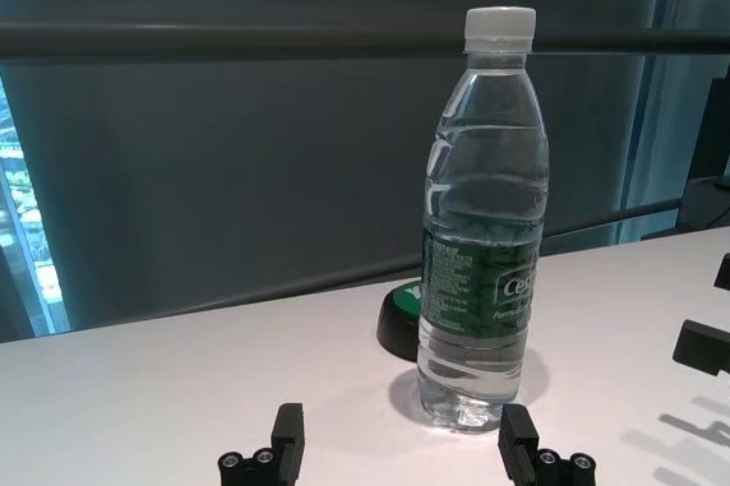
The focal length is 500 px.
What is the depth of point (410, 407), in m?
0.31
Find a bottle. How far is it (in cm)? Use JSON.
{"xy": [486, 171], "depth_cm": 22.3}
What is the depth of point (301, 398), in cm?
31.6
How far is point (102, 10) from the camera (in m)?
0.65
